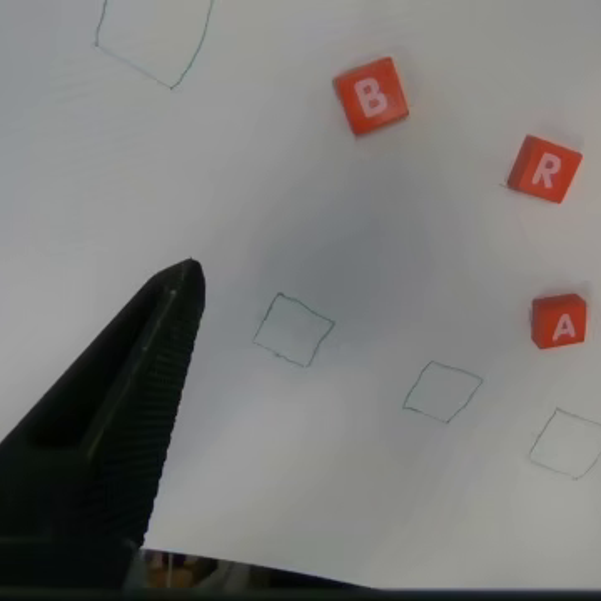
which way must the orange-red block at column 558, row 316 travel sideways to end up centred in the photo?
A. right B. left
B. left
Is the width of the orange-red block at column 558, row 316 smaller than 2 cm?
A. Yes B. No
B. No
